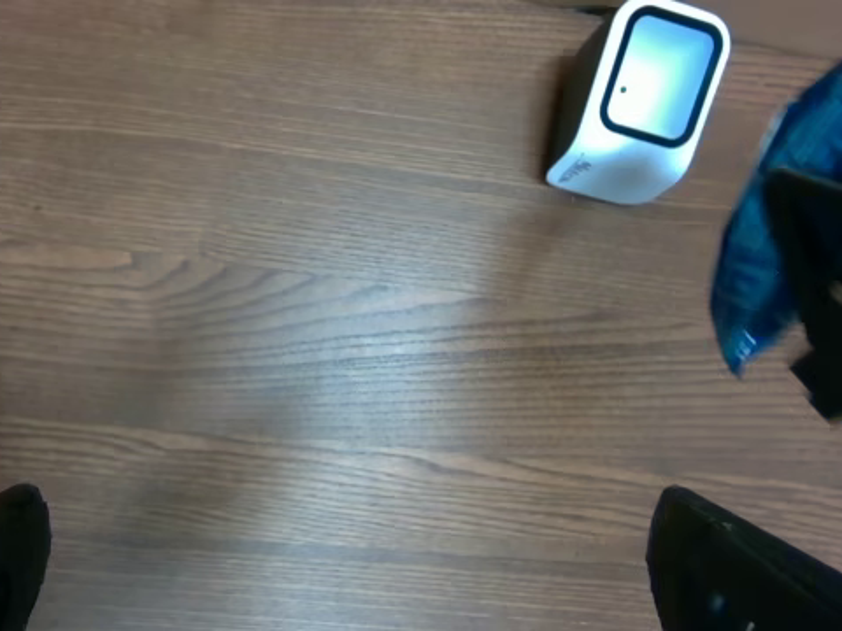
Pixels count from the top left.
Along the gripper's pointing direction, the blue Oreo pack lies ahead of the fingertips by 6.9 inches.
The lateral offset of the blue Oreo pack from the gripper fingertips is 8.2 inches to the right.
